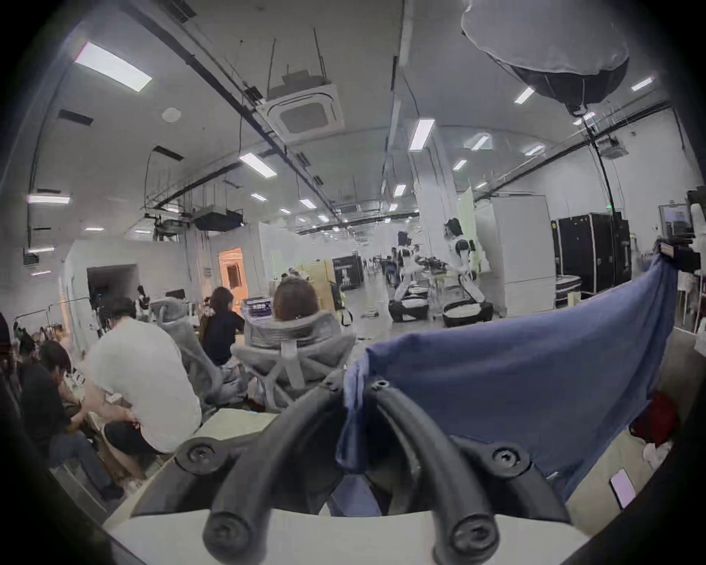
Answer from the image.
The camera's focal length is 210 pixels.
For this image, is the camera closer to the surface at (444, 267) or not, when compared with the surface at (314, 299)? Answer: no
what is distance of the surface at (204, 385) to the camera
Answer in a sentence. Answer: In camera coordinates, the surface at (204, 385) has a depth of 1.07 metres.
Check whether the surface at (452, 229) lies at a greater depth than the surface at (188, 283). Answer: no
Checking: how far is the surface at (487, 223) from my camera right now? Answer in a sentence. Answer: Measured from the camera, the surface at (487, 223) is 2.72 metres away.
what is distance of the surface at (384, 148) to the camera
Answer in a sentence. Answer: The distance between the lens and the surface at (384, 148) is 5.67 metres.
What's the straight distance from the surface at (384, 148) over to the surface at (188, 283)? Answer in a sentence. Answer: Taking depth into account, the surface at (384, 148) and the surface at (188, 283) are 7.90 metres apart.
